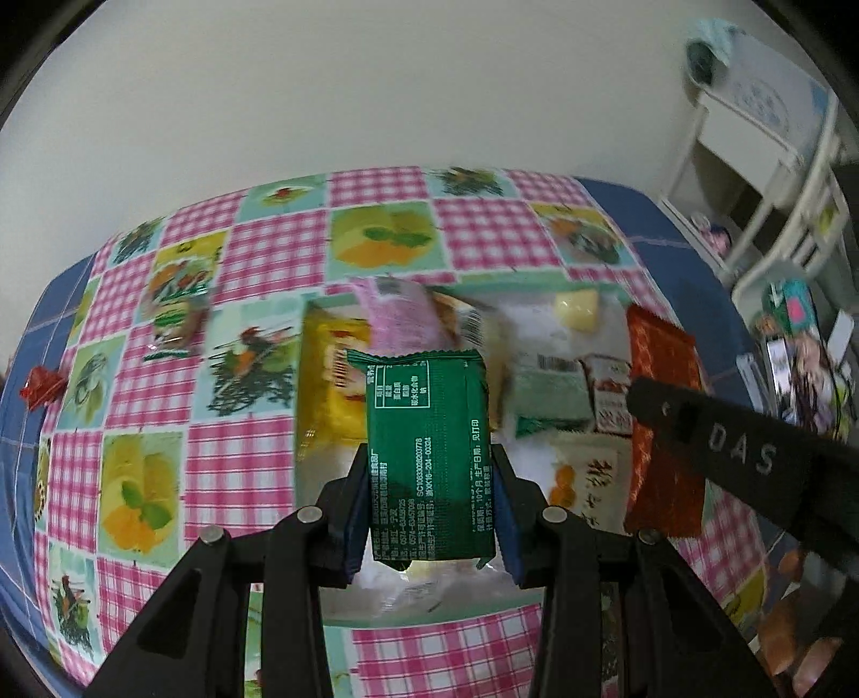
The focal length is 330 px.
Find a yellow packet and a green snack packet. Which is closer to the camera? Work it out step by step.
Yellow packet: at (333, 387), depth ≈ 19.6 cm
Green snack packet: at (430, 446), depth ≈ 10.2 cm
Depths: 10.2 < 19.6
Answer: green snack packet
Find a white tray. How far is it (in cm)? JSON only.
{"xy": [537, 457], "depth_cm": 20.6}
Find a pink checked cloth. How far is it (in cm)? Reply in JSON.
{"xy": [258, 253], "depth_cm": 31.1}
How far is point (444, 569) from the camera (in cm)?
18.1
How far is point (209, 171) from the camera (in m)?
0.324
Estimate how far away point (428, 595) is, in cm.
17.2
